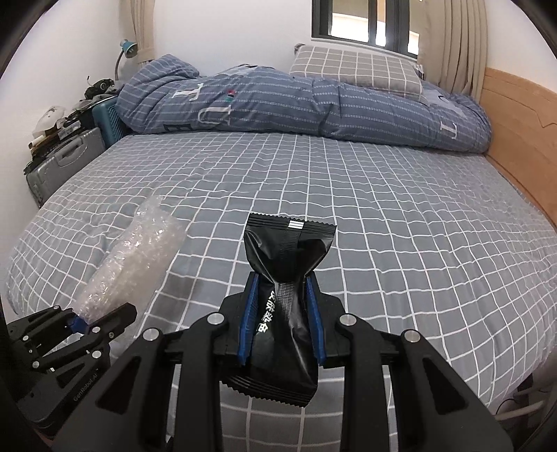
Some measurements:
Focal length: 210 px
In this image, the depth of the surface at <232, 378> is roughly 7.0 cm.
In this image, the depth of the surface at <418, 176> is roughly 53.8 cm.
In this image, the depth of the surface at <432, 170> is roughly 59.2 cm.
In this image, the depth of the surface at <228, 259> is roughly 29.6 cm.
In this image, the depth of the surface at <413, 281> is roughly 26.4 cm.
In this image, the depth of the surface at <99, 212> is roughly 36.8 cm.
